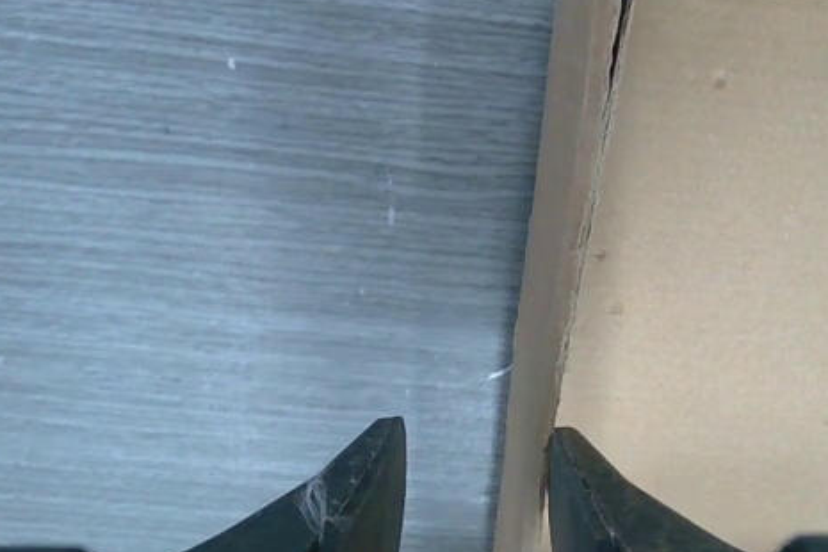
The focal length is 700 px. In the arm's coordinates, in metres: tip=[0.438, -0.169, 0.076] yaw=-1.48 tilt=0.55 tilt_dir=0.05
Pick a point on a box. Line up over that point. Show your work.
Box: at (784, 294)
Where the gripper would land: (465, 341)
Error right in the image ~ 0.090 m
Error up in the image ~ 0.016 m
Image right, in the arm's axes = (cos(yaw), sin(yaw)) = (cos(-1.48), sin(-1.48)) = (0.091, -0.996)
Image up, in the arm's axes = (-sin(yaw), cos(yaw)) = (0.996, 0.091)
Move = error right * image right + error up * image up = 0.090 * (0.091, -0.996) + 0.016 * (0.996, 0.091) = (0.024, -0.088) m
Goal = tip + move = (0.438, -0.169) + (0.024, -0.088) = (0.462, -0.257) m
Distance to move = sqrt(0.024**2 + (-0.088)**2) = 0.091 m
Already lined up (within 0.02 m)? 0.091 >= 0.02, so no
